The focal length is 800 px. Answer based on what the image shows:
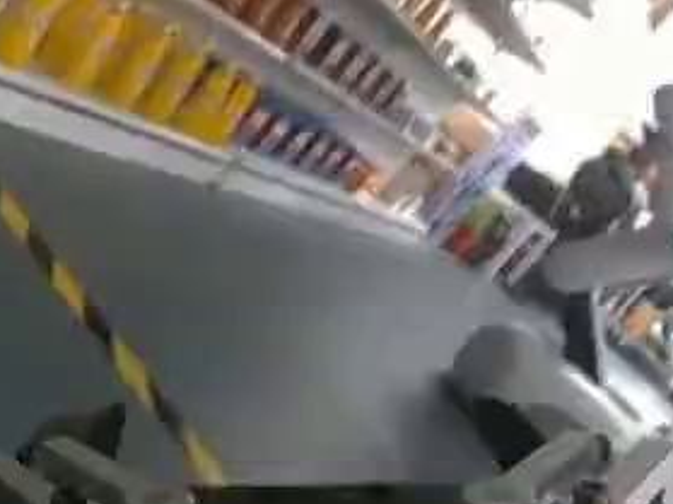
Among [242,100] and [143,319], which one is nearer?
[143,319]

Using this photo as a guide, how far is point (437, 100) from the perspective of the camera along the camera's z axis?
367.0 cm

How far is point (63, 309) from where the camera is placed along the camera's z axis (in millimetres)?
1174

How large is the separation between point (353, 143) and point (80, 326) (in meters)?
2.208

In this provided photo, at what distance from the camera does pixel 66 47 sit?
1.622 m

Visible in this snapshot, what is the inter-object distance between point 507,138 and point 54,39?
311.5cm

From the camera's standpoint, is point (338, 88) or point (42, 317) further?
point (338, 88)

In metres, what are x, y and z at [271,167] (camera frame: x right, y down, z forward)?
(-0.232, -0.292, 2.745)

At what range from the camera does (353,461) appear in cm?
146.5

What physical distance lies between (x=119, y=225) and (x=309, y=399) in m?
0.522

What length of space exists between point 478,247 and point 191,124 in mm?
3269

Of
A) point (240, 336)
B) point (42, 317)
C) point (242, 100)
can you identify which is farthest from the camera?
point (242, 100)

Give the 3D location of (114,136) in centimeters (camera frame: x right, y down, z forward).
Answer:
(-54.4, -28.2, 190.3)

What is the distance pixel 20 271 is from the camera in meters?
1.172

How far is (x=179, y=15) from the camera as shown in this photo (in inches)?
77.28

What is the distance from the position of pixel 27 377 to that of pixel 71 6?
917 mm

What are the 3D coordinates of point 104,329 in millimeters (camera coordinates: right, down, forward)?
(-361, 119, 1218)

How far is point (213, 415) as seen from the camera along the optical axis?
1.231 metres

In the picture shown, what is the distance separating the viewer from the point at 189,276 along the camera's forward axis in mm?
1665

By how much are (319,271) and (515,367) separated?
25.89 inches

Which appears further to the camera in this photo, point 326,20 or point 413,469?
point 326,20

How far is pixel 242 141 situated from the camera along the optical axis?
8.513 feet

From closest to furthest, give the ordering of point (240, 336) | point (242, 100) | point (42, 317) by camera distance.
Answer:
point (42, 317) < point (240, 336) < point (242, 100)
